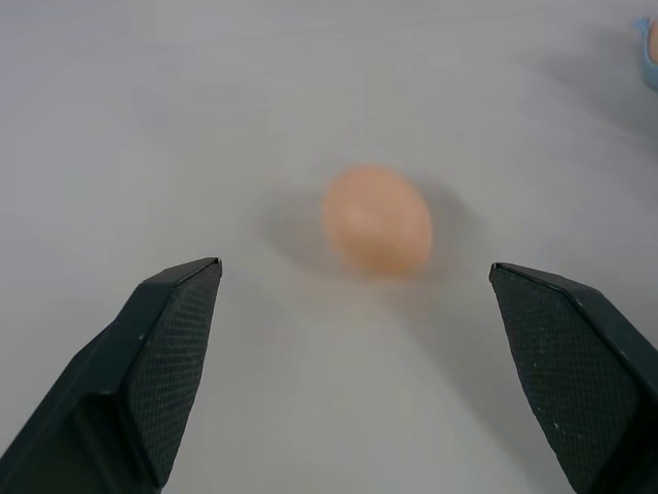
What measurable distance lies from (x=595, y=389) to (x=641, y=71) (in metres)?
0.271

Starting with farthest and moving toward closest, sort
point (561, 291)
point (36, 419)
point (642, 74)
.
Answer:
point (642, 74) → point (561, 291) → point (36, 419)

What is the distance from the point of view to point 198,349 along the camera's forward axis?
86mm

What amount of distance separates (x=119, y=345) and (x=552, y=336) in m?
0.076

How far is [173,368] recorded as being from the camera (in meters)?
0.071

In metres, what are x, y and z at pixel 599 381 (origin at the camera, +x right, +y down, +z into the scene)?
(0.043, 0.021, 0.064)

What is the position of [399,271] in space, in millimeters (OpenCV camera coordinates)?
(28, 9, 159)

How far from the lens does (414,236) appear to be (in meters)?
0.155

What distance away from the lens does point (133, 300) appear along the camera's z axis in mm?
72

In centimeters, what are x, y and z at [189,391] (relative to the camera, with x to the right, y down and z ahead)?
(-2.8, 2.8, 8.0)

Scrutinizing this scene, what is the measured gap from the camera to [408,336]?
0.142 m

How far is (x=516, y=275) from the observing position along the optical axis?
0.093 meters

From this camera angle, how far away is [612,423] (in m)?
0.062

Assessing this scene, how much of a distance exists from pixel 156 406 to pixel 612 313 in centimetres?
7.9

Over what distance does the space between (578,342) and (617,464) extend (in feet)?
0.061

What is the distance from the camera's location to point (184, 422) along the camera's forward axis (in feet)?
0.254

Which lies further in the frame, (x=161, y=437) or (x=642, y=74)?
(x=642, y=74)

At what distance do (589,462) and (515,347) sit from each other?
2.8cm

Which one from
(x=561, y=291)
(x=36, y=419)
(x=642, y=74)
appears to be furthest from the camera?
(x=642, y=74)

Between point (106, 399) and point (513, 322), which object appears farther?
point (513, 322)

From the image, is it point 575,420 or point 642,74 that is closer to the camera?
point 575,420

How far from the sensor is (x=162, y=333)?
0.067 m

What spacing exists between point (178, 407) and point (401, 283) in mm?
102
